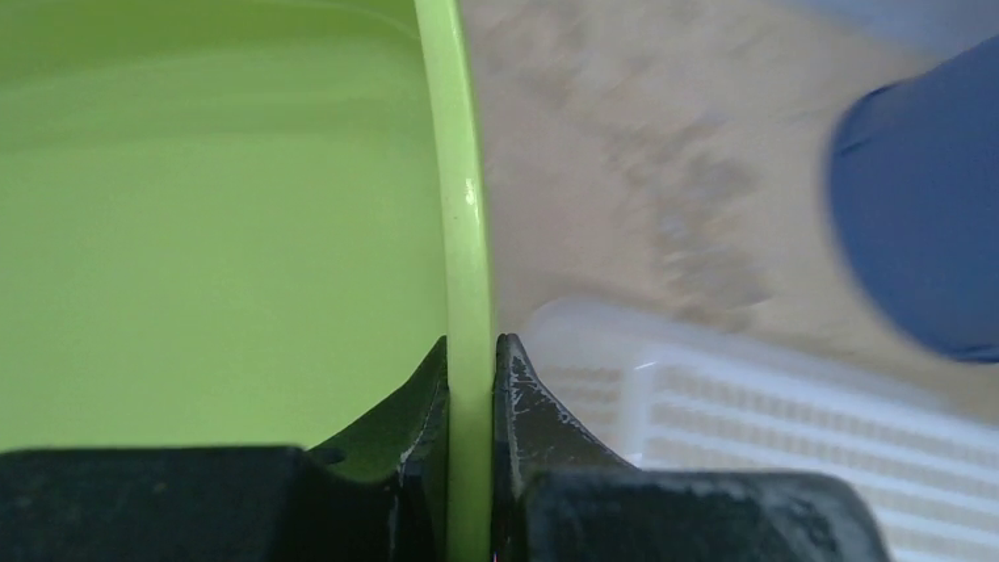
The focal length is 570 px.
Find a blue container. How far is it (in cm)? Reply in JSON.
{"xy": [948, 141], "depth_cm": 36.6}
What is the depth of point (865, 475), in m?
0.397
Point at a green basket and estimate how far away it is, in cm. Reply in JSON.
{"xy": [217, 219], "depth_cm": 21.7}
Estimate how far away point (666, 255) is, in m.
0.401
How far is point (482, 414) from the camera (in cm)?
10.2
